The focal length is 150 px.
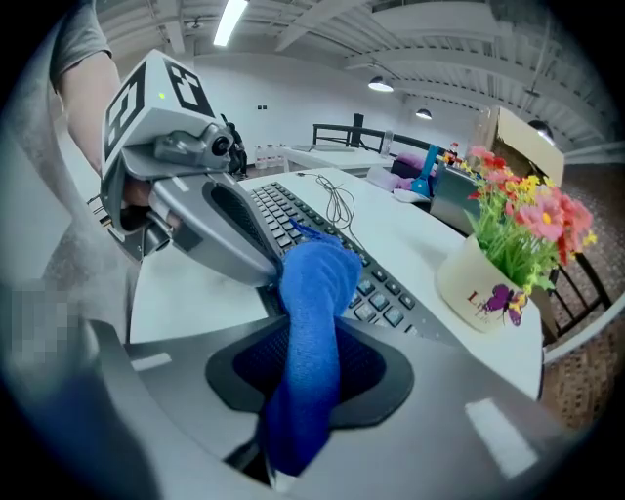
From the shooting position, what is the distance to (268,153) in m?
2.952

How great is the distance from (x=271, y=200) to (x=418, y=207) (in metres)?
0.380

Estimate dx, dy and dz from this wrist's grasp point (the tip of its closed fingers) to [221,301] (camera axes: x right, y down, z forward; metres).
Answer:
(-0.099, 0.010, 0.039)

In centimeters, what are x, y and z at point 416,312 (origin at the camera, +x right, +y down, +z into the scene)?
(9.7, 6.3, 11.5)

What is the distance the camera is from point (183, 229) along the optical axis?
0.070m

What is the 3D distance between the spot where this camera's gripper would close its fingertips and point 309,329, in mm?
29

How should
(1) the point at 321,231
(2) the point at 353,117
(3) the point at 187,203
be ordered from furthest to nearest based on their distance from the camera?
(2) the point at 353,117 → (1) the point at 321,231 → (3) the point at 187,203

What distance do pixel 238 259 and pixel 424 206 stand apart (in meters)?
0.477

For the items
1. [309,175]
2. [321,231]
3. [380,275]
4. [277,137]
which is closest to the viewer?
[380,275]

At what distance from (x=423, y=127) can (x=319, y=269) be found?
6069 mm

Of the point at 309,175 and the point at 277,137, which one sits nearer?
the point at 309,175

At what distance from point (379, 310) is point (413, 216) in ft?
0.936

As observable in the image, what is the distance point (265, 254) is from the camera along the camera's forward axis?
0.106 m

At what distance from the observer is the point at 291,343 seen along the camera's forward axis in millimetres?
76

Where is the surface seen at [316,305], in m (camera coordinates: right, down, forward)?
(0.002, 0.038, 0.091)

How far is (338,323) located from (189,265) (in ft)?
0.733

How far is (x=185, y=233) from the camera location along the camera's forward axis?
7.2 centimetres

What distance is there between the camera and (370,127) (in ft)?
11.836

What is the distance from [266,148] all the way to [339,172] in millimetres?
3247

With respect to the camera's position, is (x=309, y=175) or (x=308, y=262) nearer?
(x=308, y=262)

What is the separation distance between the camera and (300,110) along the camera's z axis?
8.873ft

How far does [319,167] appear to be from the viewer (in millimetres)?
712

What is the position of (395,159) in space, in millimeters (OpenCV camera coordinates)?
(320, -336, 480)

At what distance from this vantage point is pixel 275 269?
108 millimetres

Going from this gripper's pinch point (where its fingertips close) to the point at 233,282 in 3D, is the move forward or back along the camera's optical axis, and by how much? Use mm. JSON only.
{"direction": "forward", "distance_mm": 58}

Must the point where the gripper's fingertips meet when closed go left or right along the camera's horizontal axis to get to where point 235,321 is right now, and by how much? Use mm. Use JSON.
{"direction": "left", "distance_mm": 73}
